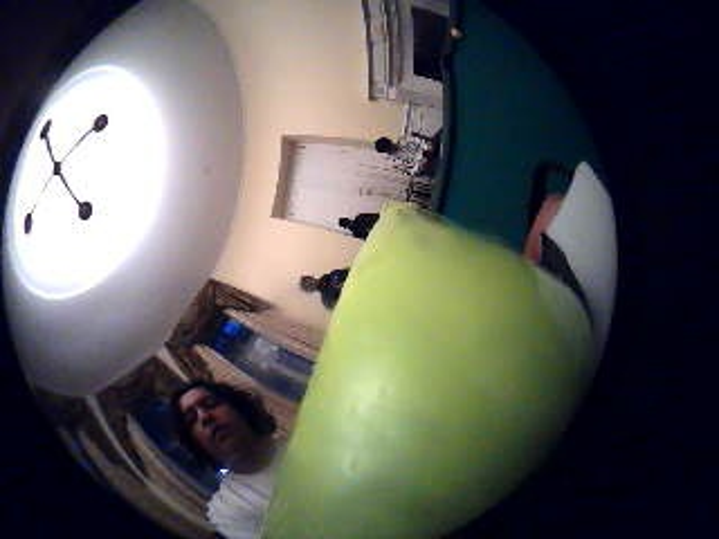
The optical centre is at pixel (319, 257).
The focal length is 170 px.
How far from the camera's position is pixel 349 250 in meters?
2.533

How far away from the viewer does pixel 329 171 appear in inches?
104.90

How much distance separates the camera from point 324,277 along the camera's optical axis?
2.198 metres

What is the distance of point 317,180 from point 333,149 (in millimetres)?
591

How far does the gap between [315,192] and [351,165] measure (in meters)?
0.734

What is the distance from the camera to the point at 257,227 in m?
3.022

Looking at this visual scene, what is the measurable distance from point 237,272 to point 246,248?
0.525m

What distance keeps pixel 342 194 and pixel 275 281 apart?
183.3cm

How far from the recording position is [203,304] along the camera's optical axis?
2644 millimetres

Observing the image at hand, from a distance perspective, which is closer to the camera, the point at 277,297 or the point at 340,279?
the point at 340,279

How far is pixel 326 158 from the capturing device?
262.6cm

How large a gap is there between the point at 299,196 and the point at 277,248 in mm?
980

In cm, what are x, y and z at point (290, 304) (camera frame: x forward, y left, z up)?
(280.5, 45.5, -77.3)

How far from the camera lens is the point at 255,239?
3044mm

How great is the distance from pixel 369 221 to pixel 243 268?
2.361 metres

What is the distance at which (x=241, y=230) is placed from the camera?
314.6 cm

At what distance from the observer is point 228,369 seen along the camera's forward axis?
80.29 inches

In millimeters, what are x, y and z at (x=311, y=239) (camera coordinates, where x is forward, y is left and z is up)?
(2715, 114, 292)

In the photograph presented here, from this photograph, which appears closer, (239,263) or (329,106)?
(329,106)

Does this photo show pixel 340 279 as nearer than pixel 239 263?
Yes

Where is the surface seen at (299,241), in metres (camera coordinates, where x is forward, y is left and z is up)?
(2.778, 0.297, 0.264)
